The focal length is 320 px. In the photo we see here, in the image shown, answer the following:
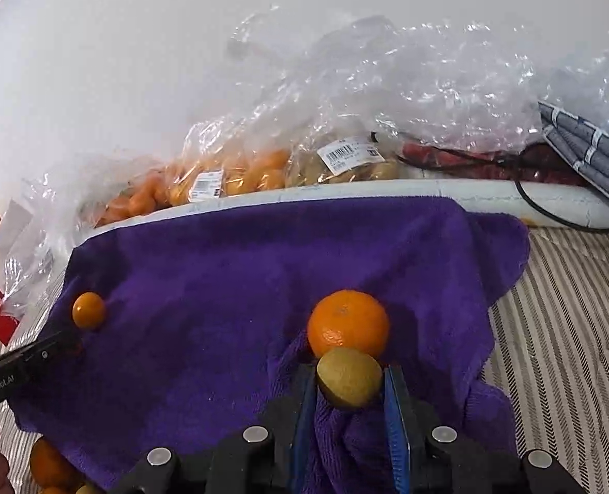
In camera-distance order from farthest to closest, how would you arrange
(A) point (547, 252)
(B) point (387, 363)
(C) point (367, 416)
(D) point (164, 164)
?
(D) point (164, 164)
(A) point (547, 252)
(B) point (387, 363)
(C) point (367, 416)

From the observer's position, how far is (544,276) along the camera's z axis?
0.16 meters

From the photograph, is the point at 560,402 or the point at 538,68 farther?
the point at 538,68

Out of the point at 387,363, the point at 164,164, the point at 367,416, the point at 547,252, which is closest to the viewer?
the point at 367,416

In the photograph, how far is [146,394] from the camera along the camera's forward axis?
0.552ft

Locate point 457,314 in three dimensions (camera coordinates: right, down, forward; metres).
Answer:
(0.068, 0.029, 0.128)

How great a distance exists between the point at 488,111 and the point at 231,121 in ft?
0.92

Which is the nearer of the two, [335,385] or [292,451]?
[292,451]

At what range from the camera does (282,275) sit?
0.702ft

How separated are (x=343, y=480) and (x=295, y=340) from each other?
0.255 ft

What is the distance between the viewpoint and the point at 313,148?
29.5cm

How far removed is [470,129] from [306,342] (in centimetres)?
20.6

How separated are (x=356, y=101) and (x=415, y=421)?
0.29 metres

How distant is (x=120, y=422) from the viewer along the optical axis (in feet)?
0.51

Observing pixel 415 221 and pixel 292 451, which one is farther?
pixel 415 221

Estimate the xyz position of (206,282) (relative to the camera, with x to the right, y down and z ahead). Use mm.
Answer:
(-76, 25, 236)

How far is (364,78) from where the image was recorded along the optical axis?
0.29 metres

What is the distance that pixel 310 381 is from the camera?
0.10m

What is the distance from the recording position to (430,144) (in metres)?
0.23

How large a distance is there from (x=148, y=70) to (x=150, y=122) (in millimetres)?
81

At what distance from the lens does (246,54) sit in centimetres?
33.6

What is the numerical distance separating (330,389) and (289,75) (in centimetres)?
33.8

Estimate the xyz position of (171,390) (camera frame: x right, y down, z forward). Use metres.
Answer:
(-0.083, 0.082, 0.166)
